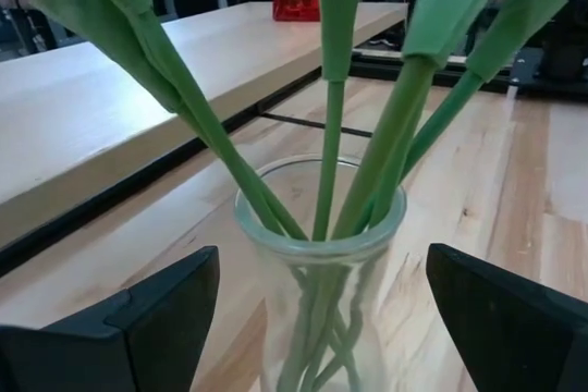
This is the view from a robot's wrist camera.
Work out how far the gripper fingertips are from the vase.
21 millimeters.

